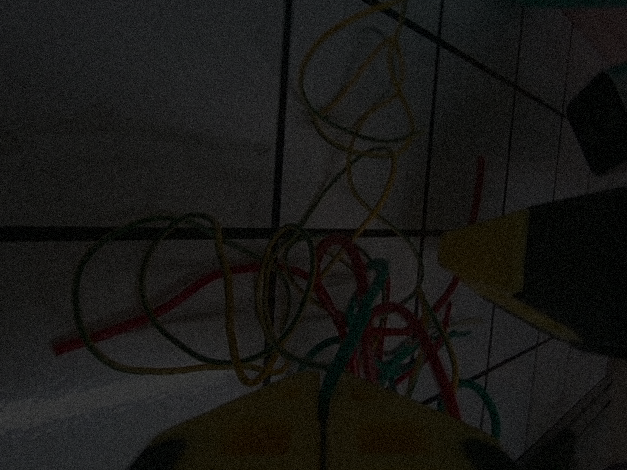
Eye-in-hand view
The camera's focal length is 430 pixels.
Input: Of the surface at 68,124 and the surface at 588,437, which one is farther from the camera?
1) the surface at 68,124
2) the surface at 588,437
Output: 2) the surface at 588,437
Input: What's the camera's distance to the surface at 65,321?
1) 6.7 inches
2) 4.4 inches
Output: 2) 4.4 inches
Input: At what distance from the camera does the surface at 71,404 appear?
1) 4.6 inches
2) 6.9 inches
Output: 1) 4.6 inches
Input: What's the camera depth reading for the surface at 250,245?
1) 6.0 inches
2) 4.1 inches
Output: 1) 6.0 inches
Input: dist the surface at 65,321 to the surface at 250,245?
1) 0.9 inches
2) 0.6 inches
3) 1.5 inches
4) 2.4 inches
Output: 4) 2.4 inches
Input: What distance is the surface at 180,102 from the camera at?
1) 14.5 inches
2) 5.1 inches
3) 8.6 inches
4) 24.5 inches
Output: 2) 5.1 inches
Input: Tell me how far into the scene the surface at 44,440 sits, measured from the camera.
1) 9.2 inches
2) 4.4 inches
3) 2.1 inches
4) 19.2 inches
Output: 2) 4.4 inches
